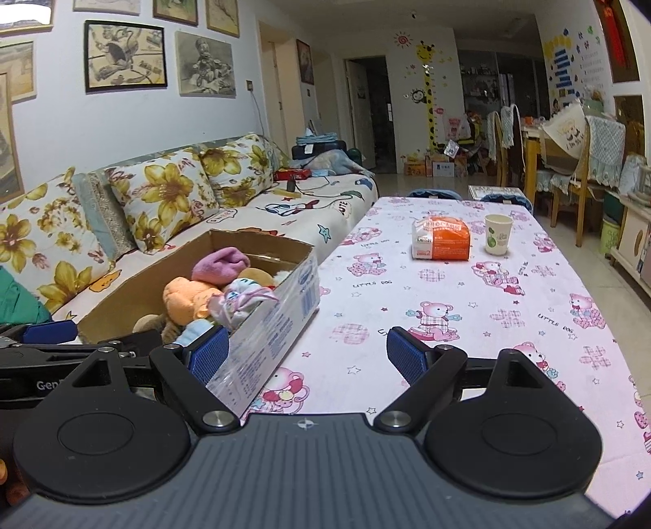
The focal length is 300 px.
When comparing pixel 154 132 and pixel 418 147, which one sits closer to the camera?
pixel 154 132

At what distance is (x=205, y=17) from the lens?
1346 millimetres

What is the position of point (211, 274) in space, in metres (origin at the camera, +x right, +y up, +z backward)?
(-0.115, -0.020, -0.354)

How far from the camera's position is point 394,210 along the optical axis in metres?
0.87

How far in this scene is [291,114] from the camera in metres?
2.77

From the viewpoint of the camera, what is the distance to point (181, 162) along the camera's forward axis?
3.634 feet

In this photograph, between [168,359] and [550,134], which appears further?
[550,134]

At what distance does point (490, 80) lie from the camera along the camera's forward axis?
331.1cm

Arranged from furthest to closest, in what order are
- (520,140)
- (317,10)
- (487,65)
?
(487,65)
(317,10)
(520,140)

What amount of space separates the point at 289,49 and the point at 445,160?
2315 millimetres

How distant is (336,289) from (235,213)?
0.91 metres

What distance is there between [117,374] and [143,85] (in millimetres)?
1513

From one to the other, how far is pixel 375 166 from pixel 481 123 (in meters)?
1.79

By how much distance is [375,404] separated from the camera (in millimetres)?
272

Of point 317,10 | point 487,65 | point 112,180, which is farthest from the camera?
point 487,65

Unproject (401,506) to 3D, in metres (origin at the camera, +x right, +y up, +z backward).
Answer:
(0.015, -0.040, -0.034)

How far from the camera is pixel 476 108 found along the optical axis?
3539 mm

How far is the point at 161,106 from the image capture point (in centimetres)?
123.1

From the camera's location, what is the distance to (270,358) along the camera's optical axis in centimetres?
31.6

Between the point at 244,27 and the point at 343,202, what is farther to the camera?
the point at 244,27

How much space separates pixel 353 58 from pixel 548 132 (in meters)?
2.99

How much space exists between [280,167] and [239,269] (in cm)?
169.5

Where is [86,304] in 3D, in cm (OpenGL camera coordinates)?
(-57.2, -12.4, -62.5)
